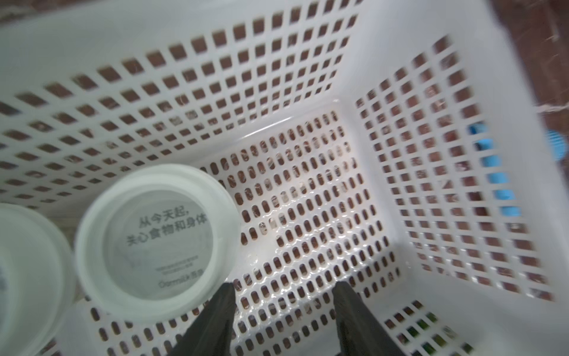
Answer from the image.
<question>If the hand sits mid-frame, which side of it, left or right, has more room to spare because of the tipped yogurt jar?
1. left
2. right</question>
<answer>2.</answer>
<question>Should a hand pushing the tipped yogurt jar toward the gripper rest on its right side, camera's view?
1. yes
2. no</question>
<answer>2.</answer>
